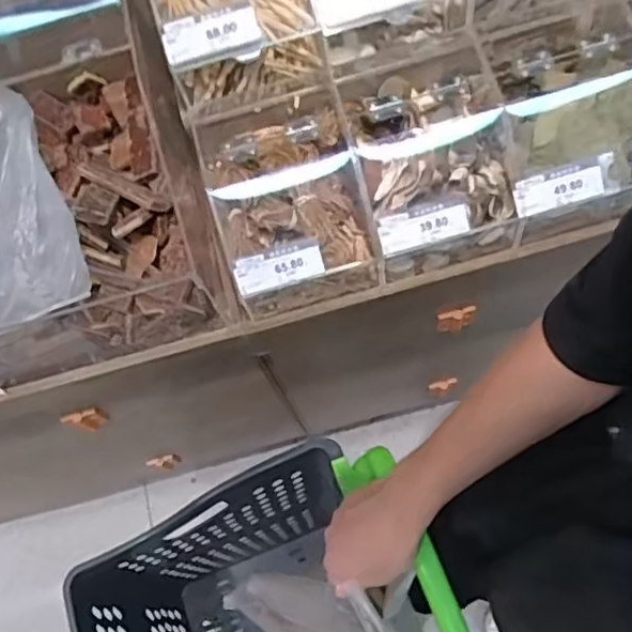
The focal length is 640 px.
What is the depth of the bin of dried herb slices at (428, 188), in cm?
74.5
